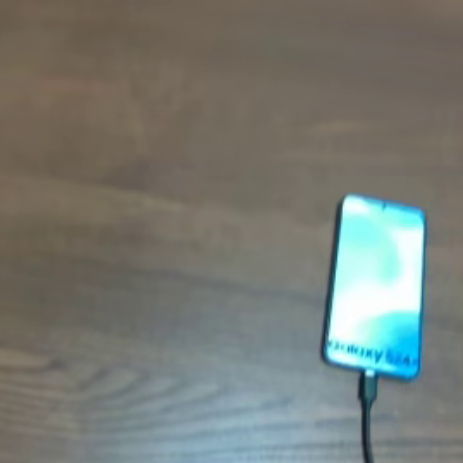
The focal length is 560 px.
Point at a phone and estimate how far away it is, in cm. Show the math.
Position in the image: (377, 269)
Opposite edges: (331, 282), (421, 291)
Span in the image = √((421 - 331)² + (291 - 282)²) = 90 px
True span ≈ 7.6 cm
Depth = focal length · true span / span in the image = 560 · 7.6 / 90 = 47.3 cm
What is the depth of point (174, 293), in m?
0.458
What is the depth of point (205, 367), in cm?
43.4
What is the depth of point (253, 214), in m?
0.491
